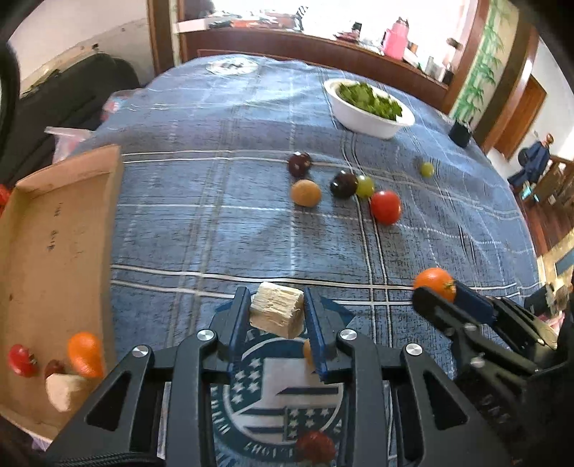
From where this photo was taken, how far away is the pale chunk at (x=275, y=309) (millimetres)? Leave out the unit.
109
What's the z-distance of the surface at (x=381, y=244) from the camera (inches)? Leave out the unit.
8
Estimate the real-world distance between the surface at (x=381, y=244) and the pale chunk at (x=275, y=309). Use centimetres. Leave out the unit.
14
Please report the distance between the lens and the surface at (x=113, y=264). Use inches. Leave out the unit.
6
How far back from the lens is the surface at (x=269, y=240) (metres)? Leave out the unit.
0.19
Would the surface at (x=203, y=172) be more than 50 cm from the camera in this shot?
no
